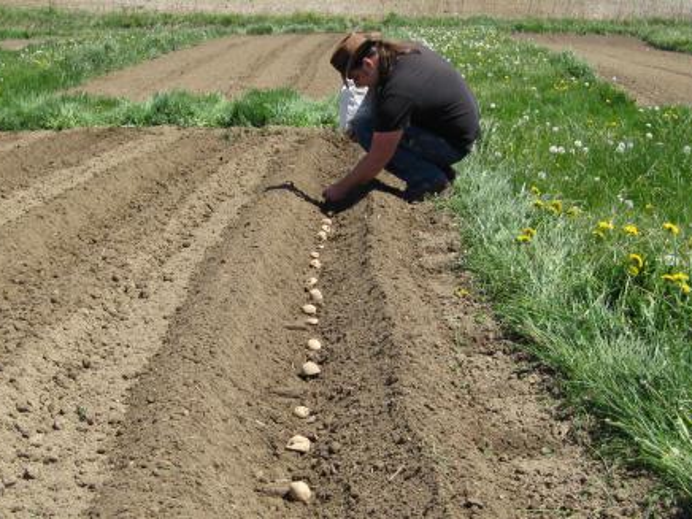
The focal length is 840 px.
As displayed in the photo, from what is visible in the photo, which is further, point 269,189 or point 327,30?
point 327,30

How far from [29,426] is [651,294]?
2.51 metres

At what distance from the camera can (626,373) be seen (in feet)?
9.70

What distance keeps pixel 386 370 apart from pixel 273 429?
53 cm

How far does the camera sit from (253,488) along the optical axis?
280 cm

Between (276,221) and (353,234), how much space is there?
0.50 m

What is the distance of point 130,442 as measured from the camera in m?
2.97

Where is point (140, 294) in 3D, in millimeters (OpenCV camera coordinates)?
(-1094, 186, 4400)

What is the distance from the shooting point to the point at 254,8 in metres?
39.6

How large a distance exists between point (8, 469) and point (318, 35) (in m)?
25.6

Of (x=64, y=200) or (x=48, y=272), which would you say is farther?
(x=64, y=200)

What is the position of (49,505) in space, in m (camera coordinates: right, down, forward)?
(-0.95, 0.79, 2.65)

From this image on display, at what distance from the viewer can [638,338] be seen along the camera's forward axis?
3.18 m

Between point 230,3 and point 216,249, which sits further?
point 230,3

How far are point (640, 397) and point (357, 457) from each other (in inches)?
38.8

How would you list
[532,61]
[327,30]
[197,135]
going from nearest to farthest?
[197,135] → [532,61] → [327,30]

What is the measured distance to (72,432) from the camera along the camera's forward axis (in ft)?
10.2

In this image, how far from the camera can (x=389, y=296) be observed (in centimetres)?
410

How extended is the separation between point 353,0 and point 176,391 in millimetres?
41246

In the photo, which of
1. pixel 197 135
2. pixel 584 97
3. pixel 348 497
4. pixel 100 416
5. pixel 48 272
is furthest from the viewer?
pixel 584 97

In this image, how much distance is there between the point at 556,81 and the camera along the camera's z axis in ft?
37.9

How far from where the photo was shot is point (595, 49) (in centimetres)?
2345

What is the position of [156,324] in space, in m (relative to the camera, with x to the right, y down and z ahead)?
(-0.92, 0.32, 4.03)
